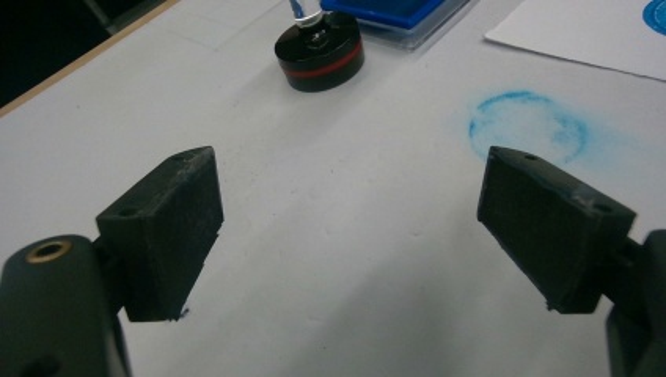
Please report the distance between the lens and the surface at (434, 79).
18.6 cm.
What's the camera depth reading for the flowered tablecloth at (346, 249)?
Can't see any flowered tablecloth.
